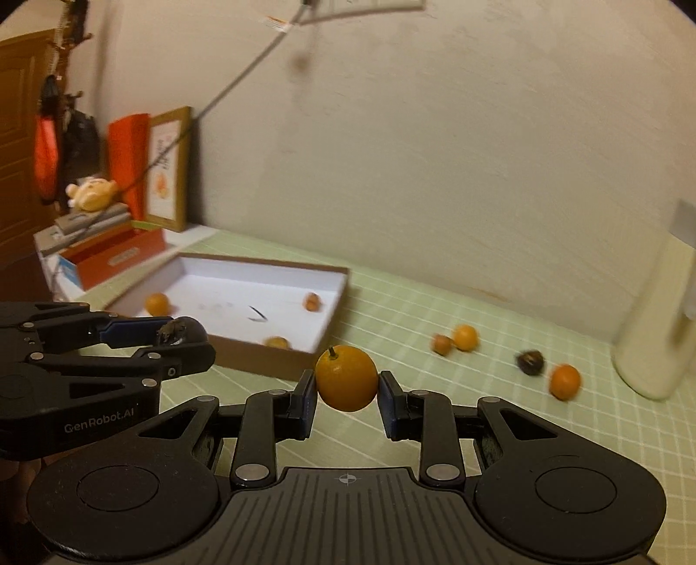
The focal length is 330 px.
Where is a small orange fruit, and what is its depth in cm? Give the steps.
Pixel: (346, 377)
Endpoints: (341, 345), (352, 411)
Size in pixels = √((352 - 341)² + (411 - 345)²) = 67 px
Real size ≈ 2.8 cm
Depth = focal length × real size / size in pixels = 330 × 2.8 / 67 = 13.8 cm
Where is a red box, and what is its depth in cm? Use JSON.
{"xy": [100, 257], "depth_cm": 51.7}
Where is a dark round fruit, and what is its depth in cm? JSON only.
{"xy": [530, 361], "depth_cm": 35.3}
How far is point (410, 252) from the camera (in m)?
0.58
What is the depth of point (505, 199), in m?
0.45
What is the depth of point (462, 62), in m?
0.38
